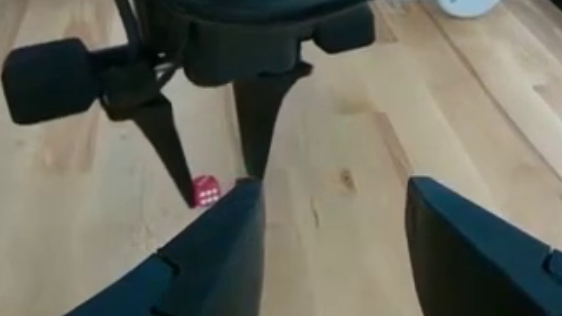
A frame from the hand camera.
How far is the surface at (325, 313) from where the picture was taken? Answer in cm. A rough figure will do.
Approximately 31 cm
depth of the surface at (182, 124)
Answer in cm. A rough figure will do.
Approximately 43 cm
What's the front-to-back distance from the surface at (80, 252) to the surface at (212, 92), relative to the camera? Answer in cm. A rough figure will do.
Approximately 12 cm
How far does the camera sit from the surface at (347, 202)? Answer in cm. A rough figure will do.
Approximately 37 cm
